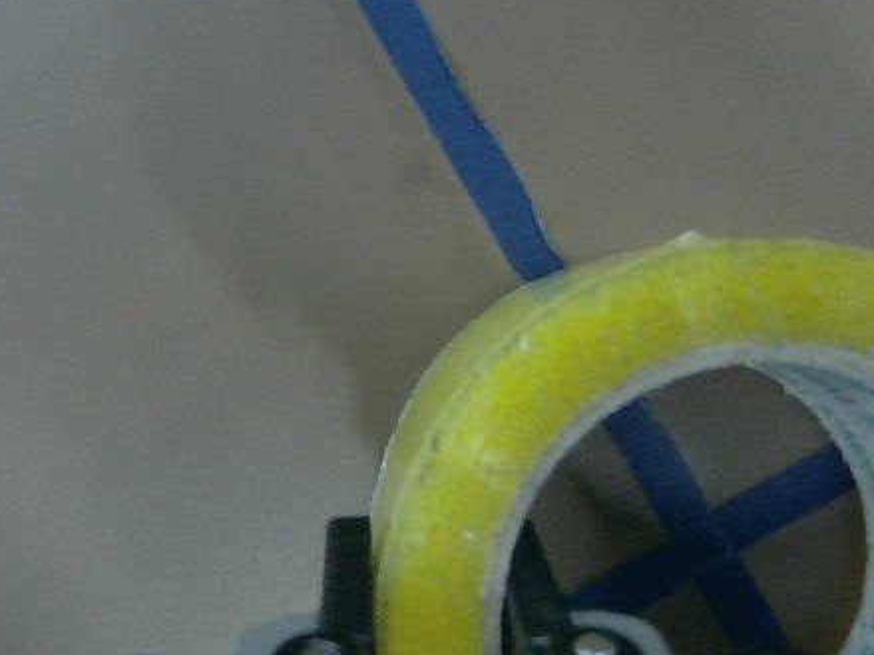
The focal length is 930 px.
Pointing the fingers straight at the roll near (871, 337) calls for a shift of 0.06 m to the right and 0.05 m up.
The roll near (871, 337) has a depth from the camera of 0.13 m.
